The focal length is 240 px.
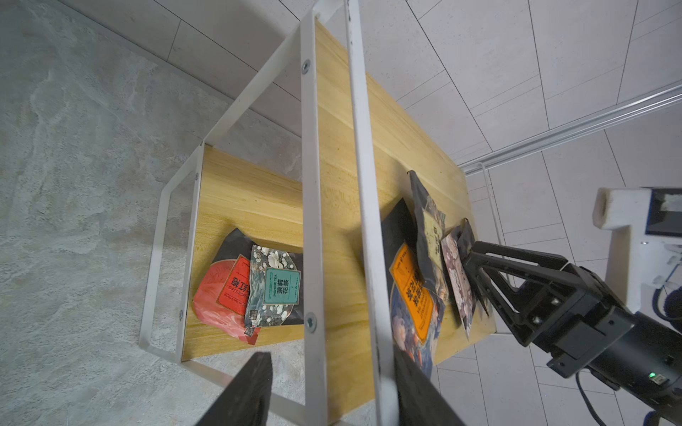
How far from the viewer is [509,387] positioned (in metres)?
0.636

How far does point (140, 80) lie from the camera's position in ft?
1.202

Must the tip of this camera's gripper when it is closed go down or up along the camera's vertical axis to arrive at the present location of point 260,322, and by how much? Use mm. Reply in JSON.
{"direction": "down", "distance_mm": 44}

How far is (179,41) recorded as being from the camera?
0.384 m

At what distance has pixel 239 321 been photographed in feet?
0.767

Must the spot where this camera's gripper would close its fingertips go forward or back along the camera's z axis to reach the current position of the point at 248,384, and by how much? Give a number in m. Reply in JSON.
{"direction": "back", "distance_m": 0.023}

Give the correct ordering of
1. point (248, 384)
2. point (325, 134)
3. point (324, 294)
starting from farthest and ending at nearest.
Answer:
1. point (325, 134)
2. point (324, 294)
3. point (248, 384)

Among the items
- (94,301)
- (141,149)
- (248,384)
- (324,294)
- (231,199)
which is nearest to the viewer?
(248,384)

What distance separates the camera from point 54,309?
10.17 inches

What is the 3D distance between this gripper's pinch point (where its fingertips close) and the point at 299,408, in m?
0.040

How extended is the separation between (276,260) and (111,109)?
12.47 inches

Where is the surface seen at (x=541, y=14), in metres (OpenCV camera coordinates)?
(0.330, -0.308, 0.371)

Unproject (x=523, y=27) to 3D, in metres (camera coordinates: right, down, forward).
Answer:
(0.316, -0.302, 0.390)

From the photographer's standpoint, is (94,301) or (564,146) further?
(564,146)

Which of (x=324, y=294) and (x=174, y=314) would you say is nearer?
(x=324, y=294)

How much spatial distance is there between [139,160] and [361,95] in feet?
1.217

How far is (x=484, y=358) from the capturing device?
683 mm

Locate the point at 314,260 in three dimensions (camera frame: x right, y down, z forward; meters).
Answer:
(-0.007, 0.015, 0.105)

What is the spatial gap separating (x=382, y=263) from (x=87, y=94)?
0.448 metres

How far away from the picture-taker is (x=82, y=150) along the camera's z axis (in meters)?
0.302

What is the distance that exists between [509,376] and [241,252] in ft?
2.567

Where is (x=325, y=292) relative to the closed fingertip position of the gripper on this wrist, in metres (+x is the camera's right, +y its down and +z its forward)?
(-0.003, -0.023, 0.005)

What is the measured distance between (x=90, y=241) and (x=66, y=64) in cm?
22.1

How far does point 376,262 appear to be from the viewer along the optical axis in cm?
9.0

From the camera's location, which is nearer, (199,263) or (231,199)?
(199,263)

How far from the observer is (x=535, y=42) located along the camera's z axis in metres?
0.412

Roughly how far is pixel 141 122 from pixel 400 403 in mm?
457
